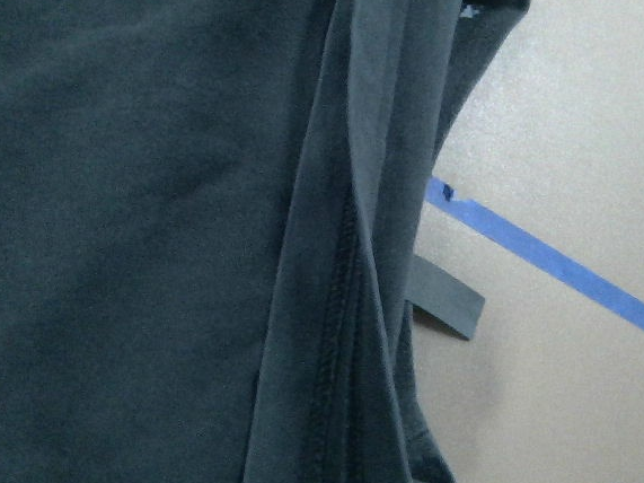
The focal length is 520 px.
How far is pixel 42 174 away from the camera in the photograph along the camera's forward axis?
0.150 meters

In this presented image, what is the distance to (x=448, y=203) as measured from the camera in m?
0.188

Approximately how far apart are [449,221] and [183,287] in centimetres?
9.5

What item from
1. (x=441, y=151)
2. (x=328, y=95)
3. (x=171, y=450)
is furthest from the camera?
(x=441, y=151)

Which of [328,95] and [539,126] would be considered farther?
[539,126]

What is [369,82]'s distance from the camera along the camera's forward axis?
168mm

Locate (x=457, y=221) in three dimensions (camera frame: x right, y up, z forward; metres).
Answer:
(0.049, 0.007, 0.188)

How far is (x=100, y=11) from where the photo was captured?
0.529 ft

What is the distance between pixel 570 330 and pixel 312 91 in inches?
5.01

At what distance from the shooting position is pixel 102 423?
0.476 ft

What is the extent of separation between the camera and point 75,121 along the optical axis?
0.506 feet

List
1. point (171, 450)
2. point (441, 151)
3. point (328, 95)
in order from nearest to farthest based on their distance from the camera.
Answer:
point (171, 450), point (328, 95), point (441, 151)

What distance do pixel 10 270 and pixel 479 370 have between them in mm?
149

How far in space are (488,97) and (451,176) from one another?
3.7 cm

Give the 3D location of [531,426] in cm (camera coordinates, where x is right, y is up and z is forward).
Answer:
(7.4, -6.5, 18.2)

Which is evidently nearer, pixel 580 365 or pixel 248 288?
pixel 248 288

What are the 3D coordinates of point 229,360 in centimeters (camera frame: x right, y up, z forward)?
(-2.7, -3.5, 15.4)

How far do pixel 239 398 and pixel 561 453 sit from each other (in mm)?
116

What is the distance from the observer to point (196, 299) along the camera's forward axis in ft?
0.508

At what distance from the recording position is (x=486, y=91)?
199 mm

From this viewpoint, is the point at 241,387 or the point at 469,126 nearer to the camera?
the point at 241,387

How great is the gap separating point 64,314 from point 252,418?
60 millimetres

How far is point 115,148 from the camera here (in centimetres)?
15.5
